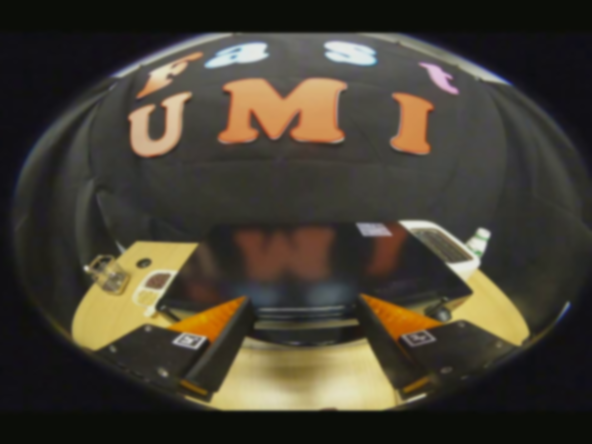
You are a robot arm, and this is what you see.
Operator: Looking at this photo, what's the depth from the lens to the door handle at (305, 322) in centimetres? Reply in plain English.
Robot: I'd estimate 16.1 cm.
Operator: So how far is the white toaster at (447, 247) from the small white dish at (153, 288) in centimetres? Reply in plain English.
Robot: roughly 72.4 cm
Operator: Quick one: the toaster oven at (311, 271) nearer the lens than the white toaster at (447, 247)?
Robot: yep
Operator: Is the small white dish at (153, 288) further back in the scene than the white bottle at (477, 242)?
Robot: yep
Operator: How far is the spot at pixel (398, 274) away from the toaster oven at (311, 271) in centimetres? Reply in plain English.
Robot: 10.6 cm or so.
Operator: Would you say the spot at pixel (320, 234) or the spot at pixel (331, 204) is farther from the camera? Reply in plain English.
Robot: The spot at pixel (331, 204) lies farther out.
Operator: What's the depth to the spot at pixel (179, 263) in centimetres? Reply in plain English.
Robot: That's 54.1 cm.
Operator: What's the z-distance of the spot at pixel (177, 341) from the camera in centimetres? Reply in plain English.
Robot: Roughly 6.7 cm.
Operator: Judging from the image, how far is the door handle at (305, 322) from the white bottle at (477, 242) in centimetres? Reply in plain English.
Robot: 47.2 cm
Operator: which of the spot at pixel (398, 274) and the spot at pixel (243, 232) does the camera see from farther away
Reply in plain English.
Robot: The spot at pixel (243, 232) is more distant.
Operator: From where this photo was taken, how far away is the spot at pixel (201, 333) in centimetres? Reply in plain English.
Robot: I'd say 8.7 cm.
